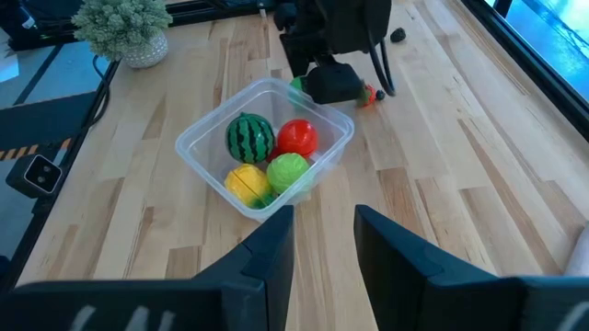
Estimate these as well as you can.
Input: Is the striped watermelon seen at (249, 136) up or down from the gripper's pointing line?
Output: down
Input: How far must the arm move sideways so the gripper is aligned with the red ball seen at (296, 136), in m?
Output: 0.017 to the left
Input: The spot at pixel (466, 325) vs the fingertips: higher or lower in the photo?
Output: lower
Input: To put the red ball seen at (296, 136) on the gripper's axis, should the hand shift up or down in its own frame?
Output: down
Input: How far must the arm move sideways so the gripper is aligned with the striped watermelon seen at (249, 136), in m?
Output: 0.075 to the left
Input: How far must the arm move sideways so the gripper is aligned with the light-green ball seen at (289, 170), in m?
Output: 0.025 to the left
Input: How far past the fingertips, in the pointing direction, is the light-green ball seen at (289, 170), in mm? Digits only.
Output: 233
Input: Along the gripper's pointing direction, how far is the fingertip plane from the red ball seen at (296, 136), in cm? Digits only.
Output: 28.0
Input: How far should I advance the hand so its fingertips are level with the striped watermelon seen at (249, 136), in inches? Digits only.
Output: 10.5
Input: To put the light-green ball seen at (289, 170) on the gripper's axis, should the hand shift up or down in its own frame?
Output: down
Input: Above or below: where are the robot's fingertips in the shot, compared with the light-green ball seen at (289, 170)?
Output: below
